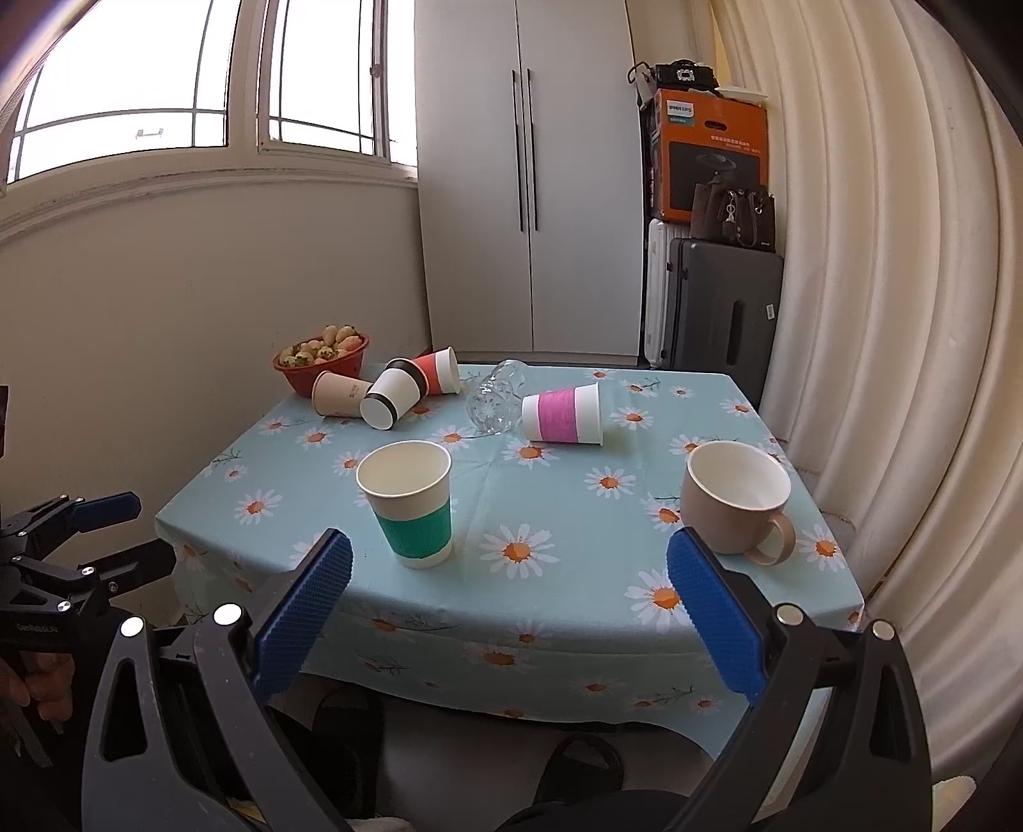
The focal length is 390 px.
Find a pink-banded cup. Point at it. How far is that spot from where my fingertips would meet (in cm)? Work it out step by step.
Where the fingertips would meet: at (509, 533), depth ≈ 12.9 cm
Pink-banded cup: at (563, 415), depth ≈ 44.4 cm
Forward = object depth - fingertip depth = 44.4 - 12.9 = 31.5 cm
Right of the fingertips ≈ 6.4 cm
Down from the fingertips ≈ -4.8 cm
Straight-line distance = √(forward² + right² + down²) = √(31.5² + 6.4² + (-4.8)²) = 32.5 cm
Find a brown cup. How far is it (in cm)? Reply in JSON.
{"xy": [338, 394], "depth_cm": 53.7}
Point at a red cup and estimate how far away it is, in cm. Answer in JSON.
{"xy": [440, 371], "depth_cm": 58.0}
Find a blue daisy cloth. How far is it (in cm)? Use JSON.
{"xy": [575, 576], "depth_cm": 30.4}
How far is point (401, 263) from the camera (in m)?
1.586
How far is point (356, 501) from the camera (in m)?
0.399
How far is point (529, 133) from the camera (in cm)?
135.1
